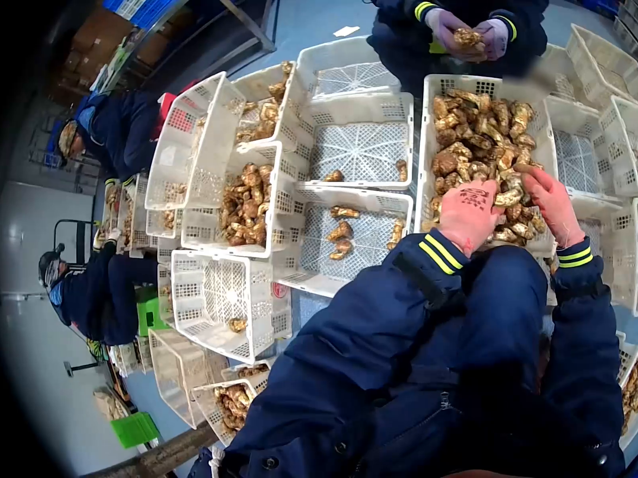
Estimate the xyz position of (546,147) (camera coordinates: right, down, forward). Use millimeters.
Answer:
(544, -232, 374)

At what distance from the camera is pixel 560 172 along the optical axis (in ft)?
1.791

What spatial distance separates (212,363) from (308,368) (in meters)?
1.057

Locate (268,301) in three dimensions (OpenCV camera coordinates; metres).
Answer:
(-0.181, 0.217, 0.835)

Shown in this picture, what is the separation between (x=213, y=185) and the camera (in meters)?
0.753

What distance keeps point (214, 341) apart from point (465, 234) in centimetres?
92.6

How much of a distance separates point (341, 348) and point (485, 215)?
253 millimetres

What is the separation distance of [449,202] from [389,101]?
666 millimetres

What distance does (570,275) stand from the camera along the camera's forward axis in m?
0.217

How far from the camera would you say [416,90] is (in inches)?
25.88

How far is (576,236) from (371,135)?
0.820 metres

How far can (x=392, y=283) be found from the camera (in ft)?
0.897

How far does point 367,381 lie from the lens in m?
0.258

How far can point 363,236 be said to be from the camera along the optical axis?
2.938 feet

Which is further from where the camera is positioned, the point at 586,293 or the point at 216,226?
the point at 216,226

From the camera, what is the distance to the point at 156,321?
1187 mm

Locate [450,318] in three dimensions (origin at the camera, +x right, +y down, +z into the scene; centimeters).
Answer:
(22.2, 14.0, 36.3)

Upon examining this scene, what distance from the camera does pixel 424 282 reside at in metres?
0.268

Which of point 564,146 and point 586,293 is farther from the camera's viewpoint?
point 564,146

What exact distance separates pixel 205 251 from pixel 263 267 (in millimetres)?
217
